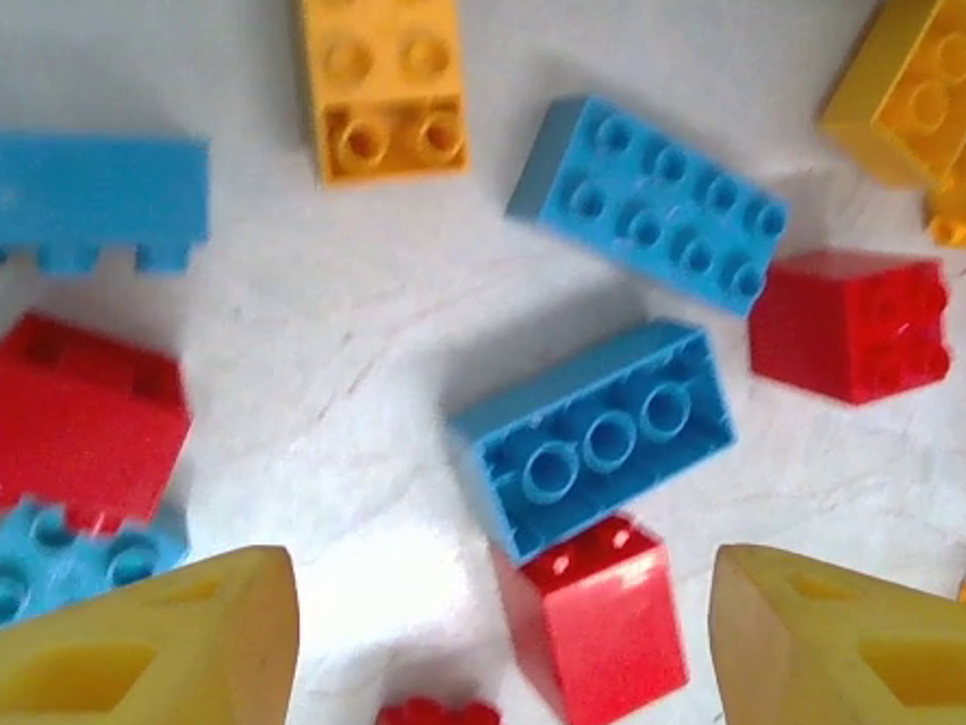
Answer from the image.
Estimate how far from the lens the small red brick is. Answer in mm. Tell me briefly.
Seen from the camera, the small red brick lies at a depth of 189 mm.

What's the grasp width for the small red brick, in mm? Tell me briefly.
The physical width of the small red brick comes out to 41 mm.

